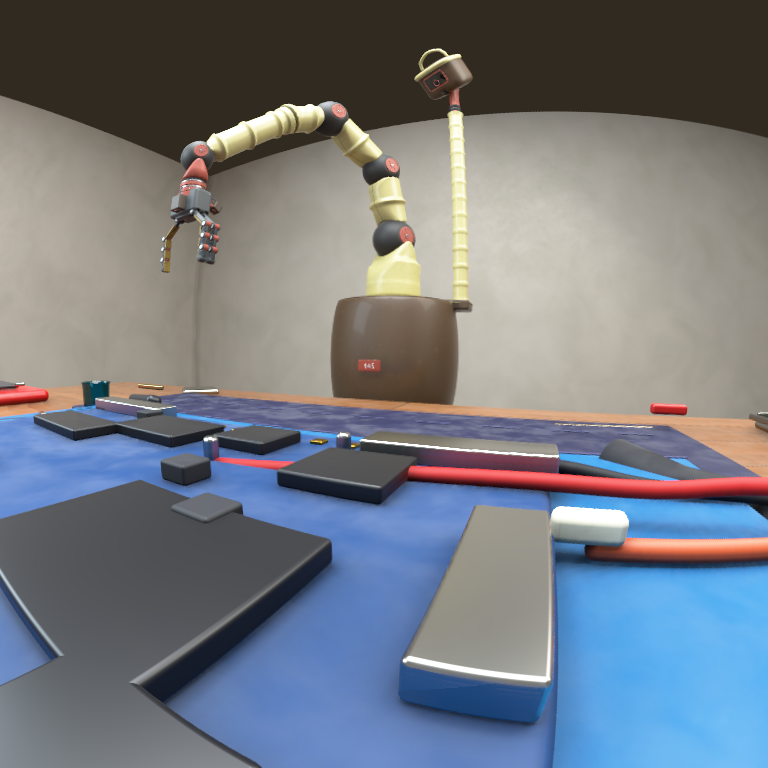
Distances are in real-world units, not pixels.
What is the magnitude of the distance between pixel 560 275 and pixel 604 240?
36.0 centimetres

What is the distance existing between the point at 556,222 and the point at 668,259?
2.377 feet

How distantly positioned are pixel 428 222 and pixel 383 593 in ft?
8.092

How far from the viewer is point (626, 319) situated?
6.292 feet

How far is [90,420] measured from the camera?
28.8 cm

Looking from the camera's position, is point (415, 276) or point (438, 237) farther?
point (438, 237)

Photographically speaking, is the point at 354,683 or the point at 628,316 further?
the point at 628,316

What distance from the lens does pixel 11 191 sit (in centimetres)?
137.3

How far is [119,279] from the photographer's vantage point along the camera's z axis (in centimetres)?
230.2

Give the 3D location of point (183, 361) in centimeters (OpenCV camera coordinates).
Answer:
(-167.8, -18.8, 297.2)

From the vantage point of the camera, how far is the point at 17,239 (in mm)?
1499

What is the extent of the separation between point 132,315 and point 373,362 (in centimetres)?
239.7

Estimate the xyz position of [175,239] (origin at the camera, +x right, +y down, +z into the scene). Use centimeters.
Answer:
(-171.6, -118.9, 274.8)

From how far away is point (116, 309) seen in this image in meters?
2.310

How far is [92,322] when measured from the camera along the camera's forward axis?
213.0 cm

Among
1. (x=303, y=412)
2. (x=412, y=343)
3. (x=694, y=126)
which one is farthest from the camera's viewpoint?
(x=694, y=126)

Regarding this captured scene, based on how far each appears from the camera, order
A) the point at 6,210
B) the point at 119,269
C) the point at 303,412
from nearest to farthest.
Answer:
1. the point at 303,412
2. the point at 6,210
3. the point at 119,269

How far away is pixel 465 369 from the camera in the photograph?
2.289 m

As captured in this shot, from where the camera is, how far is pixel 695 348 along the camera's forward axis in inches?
69.39

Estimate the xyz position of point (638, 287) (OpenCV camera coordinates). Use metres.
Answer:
(1.467, -0.556, 1.874)

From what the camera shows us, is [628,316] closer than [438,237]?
Yes

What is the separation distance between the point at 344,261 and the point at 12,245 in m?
2.227

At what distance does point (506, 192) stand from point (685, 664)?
2.486m
